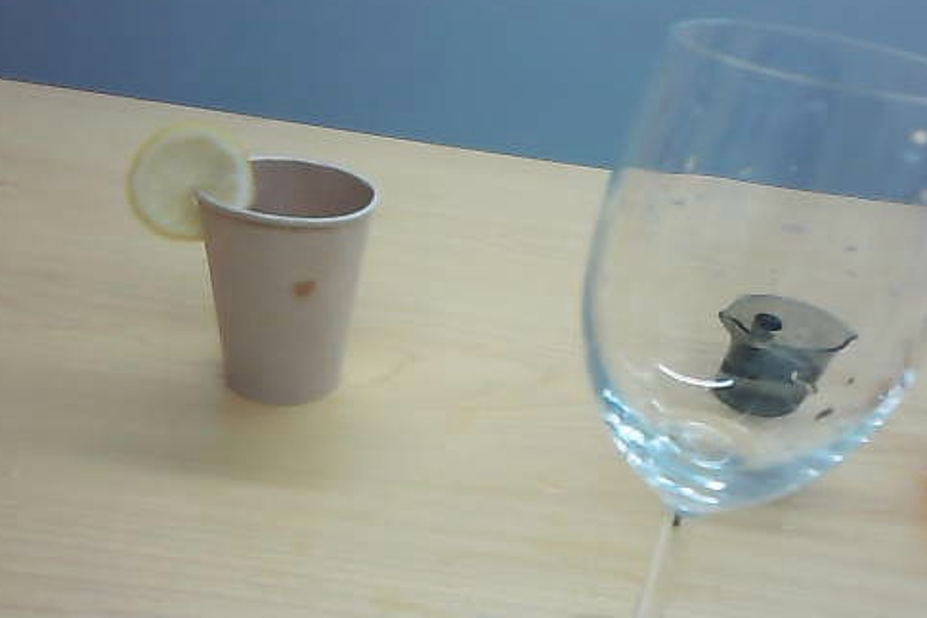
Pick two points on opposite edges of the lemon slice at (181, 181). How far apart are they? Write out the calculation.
Physical size ≈ 4.8 cm
Endpoints: (135, 215), (234, 144)
Size in pixels = sqrt((234 - 135)^2 + (215 - 144)^2) = 122 px
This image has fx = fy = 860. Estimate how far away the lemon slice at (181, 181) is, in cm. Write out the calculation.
Distance from the camera = focal length * physical size / size in pixels = 860 * 4.8 / 122 = 33.8 cm
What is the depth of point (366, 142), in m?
0.73
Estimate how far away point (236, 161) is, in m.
0.35
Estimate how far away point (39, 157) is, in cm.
60.0
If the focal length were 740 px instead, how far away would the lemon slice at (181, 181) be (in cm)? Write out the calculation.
Distance from the camera = focal length * physical size / size in pixels = 740 * 4.8 / 122 = 29.1 cm
